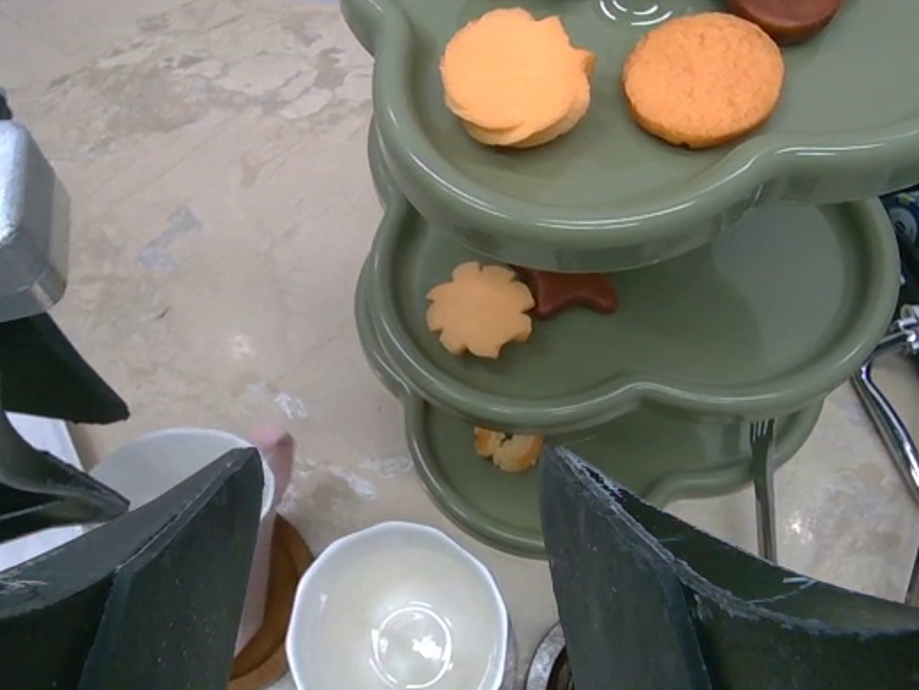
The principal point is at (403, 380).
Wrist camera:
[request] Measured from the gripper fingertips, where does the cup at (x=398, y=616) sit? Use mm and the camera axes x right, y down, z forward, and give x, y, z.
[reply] (0, 78, 130)
